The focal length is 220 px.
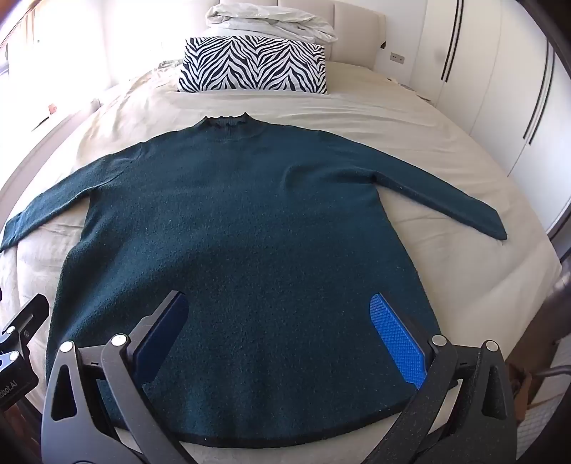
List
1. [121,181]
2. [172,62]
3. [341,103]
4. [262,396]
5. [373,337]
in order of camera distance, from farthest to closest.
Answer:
[172,62]
[341,103]
[121,181]
[373,337]
[262,396]

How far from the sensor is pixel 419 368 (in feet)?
0.173

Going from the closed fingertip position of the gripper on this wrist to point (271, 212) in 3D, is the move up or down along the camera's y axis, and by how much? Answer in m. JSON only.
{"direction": "up", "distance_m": 0.060}

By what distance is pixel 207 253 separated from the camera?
0.254 m

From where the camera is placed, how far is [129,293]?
0.208 meters

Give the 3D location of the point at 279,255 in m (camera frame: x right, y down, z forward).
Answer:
(0.000, 0.031, 0.263)

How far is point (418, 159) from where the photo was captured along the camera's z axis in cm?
44.8

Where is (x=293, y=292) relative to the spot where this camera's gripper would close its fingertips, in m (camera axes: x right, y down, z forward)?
(0.014, 0.032, 0.106)

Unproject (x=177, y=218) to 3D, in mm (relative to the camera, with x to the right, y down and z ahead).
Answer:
(-144, -16, 285)

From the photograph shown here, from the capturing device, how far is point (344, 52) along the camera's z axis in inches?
53.28

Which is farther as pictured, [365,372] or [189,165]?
[189,165]

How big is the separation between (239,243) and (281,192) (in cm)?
11.0

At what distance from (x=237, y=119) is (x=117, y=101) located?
75.6 cm

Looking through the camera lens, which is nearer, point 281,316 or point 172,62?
point 281,316

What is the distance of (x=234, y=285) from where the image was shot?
0.234m

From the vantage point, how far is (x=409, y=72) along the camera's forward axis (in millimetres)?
1576

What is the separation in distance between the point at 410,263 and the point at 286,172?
0.804 ft

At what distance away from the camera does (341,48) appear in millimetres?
1322

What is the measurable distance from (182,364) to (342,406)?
16.4cm

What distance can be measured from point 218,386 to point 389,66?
2.561 metres

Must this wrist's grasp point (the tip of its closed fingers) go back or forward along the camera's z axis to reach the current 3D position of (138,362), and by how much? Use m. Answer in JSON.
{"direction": "back", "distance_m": 0.077}

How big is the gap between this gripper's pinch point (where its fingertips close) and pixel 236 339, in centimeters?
10.9

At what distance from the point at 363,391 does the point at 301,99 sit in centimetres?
75.8

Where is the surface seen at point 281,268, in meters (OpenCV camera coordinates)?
(0.003, 0.045, 0.253)

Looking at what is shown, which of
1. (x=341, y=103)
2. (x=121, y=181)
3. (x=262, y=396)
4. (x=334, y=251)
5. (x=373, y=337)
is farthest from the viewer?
(x=341, y=103)

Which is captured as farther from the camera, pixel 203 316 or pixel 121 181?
pixel 121 181

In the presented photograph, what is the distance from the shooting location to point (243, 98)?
611 millimetres
